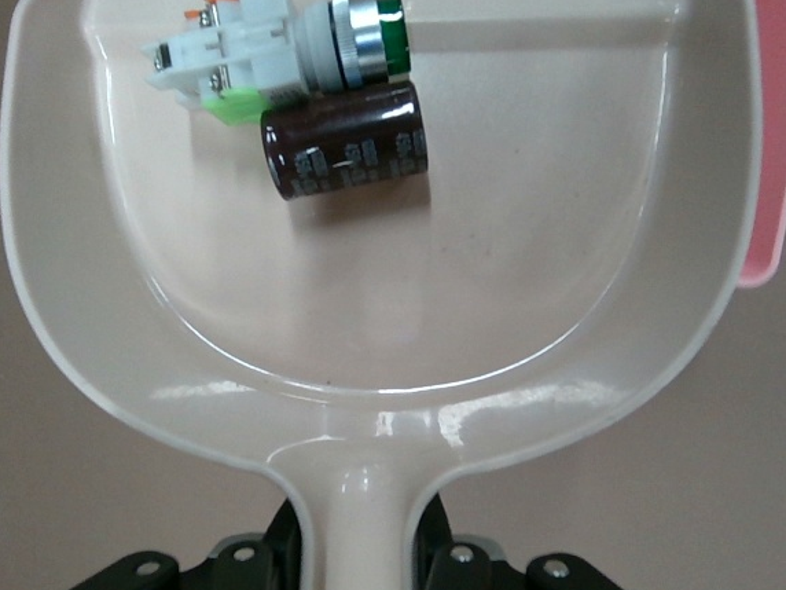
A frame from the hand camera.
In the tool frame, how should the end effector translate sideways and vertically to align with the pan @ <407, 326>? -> 1.4 cm right and 6.0 cm up
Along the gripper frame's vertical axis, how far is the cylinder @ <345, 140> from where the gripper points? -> 12.4 cm up
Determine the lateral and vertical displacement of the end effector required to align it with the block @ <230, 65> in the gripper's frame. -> 4.5 cm left and 14.9 cm up
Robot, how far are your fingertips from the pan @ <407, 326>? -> 7.7 cm
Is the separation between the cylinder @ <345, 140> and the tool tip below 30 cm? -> yep
